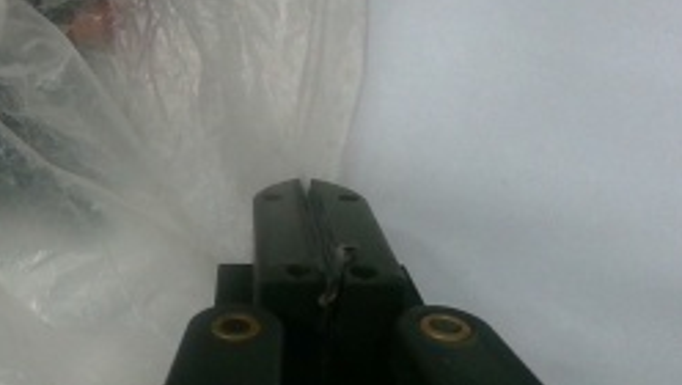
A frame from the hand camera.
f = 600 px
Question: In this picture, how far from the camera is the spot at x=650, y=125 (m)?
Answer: 0.157 meters.

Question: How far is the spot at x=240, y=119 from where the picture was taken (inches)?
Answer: 5.6 inches or so.

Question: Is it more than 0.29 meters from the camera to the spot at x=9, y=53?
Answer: No

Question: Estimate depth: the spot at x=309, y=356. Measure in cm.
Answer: It's 8.0 centimeters away.

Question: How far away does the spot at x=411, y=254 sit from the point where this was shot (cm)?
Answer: Maybe 13.6 centimeters.

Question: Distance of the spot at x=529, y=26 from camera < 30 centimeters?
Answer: Yes

